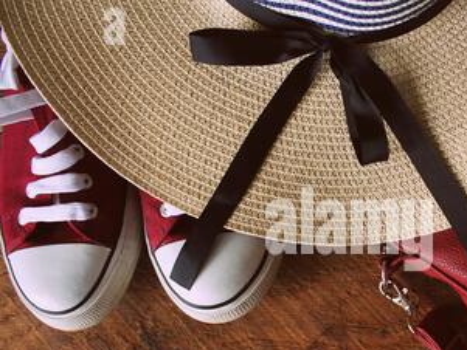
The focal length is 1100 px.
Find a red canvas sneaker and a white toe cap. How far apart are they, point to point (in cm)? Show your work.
Red canvas sneaker: pixel (219, 273), depth ≈ 84.1 cm
White toe cap: pixel (217, 270), depth ≈ 84.0 cm
Offset across the image ≈ 0.3 cm
Depth offset = 84.1 − 84.0 = 0.1 cm
Straight-line distance = √(offset across the image² + depth offset²) = √(0.3² + 0.1²) = 0.3 cm
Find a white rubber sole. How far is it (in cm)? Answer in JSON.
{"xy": [231, 307], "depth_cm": 85.9}
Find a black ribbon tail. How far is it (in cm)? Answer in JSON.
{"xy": [427, 166], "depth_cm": 72.2}
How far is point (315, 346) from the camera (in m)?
0.900
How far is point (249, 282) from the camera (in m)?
0.858
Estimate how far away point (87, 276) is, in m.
0.845
